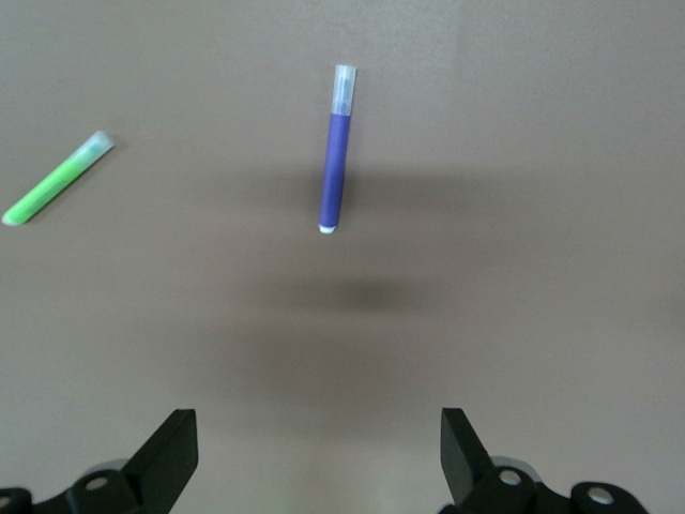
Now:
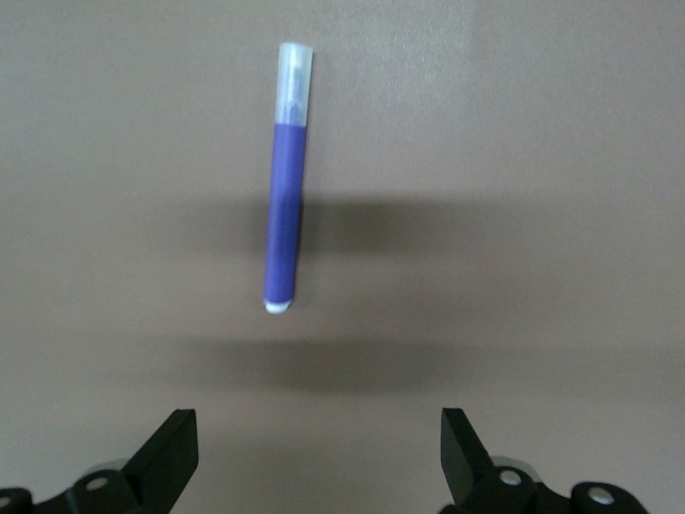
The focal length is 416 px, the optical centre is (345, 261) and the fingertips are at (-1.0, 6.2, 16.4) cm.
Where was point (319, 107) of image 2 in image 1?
[358, 102]
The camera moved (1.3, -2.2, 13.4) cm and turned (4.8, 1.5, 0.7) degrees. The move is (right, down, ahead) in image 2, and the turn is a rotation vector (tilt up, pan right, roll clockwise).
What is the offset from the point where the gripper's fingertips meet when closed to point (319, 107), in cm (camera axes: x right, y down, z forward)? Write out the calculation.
Match in image 1: (358, 102)
Lens distortion: small
With the camera's turn undone = (358, 102) rotated by (-4.8, -1.5, -0.7) degrees = (345, 141)
Parallax in y = 141 − 107 = 34 px
Pixels from centre = 141 − 261 = -120 px
Depth = (focal length × move down − pixels from centre × move ahead) ÷ parallax = (416 × (-2.2) − (-120) × 13.4) ÷ 34 = (-915.2 − (-1608)) ÷ 34 = 692.8 ÷ 34 = 20.4 cm
Right of the camera = (x − centre x) × depth ÷ focal length = (319 − 345) × 20.4 ÷ 416 = -1.3 cm
Down from the camera = (y − centre y) × depth ÷ focal length = (107 − 261) × 20.4 ÷ 416 = -7.6 cm
From the fingertips = (right, down, depth) − fingertips = (-1.3, -7.6, 20.4) − (-1.0, 6.2, 16.4) = (-0.3, -13.8, 4.0) cm
Between the fingers? no
